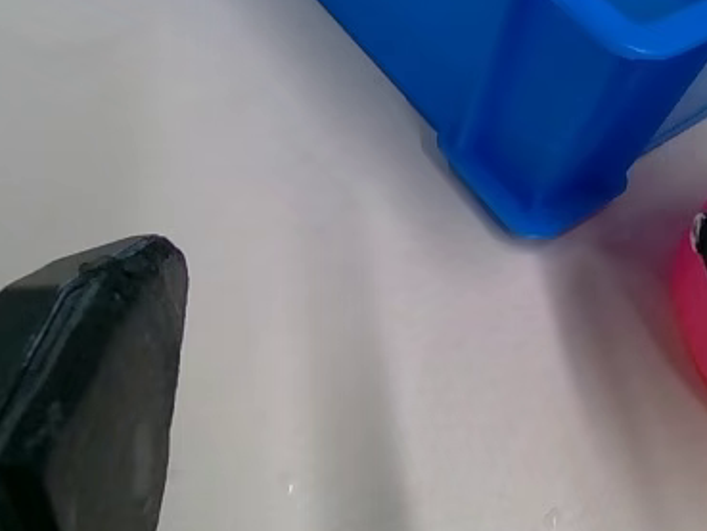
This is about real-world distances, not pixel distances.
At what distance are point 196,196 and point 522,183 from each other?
97mm

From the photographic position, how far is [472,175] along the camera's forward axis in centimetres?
23.1

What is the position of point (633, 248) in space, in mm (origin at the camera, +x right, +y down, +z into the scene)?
(86, -5, 228)

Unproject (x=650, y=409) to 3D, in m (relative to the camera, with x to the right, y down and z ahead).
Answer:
(0.081, 0.039, 0.204)

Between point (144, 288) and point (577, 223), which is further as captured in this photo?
point (577, 223)

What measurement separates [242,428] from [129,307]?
0.121m

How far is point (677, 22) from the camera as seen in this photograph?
0.163 m

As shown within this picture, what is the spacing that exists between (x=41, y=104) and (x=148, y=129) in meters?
0.035

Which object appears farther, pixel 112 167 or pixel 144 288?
pixel 112 167

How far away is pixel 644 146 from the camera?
222 millimetres

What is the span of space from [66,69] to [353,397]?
142 millimetres

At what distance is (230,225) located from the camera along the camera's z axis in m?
0.220

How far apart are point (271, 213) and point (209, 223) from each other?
0.018 metres

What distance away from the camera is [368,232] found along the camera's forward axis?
222 mm

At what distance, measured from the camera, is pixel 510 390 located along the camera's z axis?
0.666 feet

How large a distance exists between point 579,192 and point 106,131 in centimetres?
14.7

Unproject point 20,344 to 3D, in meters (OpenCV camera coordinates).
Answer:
(-0.028, 0.006, 0.064)

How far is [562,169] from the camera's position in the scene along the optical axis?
0.207m

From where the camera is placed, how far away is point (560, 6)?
16.5 cm

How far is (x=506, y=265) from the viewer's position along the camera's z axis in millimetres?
221
